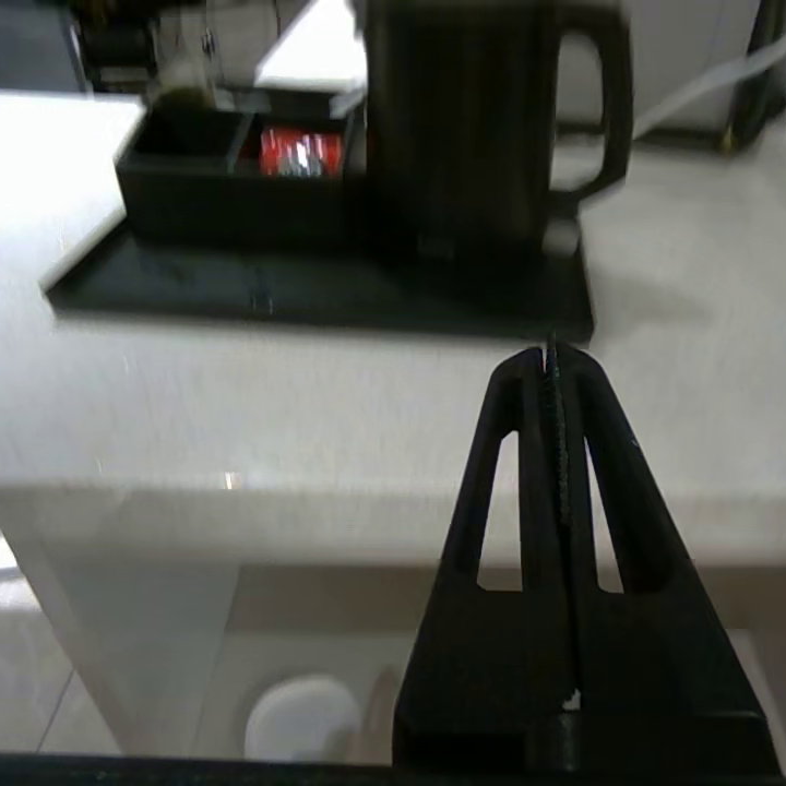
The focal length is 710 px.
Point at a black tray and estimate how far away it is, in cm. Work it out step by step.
Pixel: (508, 301)
Edges: (67, 270), (589, 291)
Size in the image = sqrt((589 - 67)^2 + (291 - 270)^2) = 522 px
Real size: about 35.3 cm
Distance from the camera = focal length * real size / size in the image = 710 * 35.3 / 522 = 48.0 cm
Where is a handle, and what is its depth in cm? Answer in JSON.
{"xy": [614, 58], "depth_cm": 43.3}
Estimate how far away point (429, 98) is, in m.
0.43
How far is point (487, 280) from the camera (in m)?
0.50
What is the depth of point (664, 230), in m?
0.60
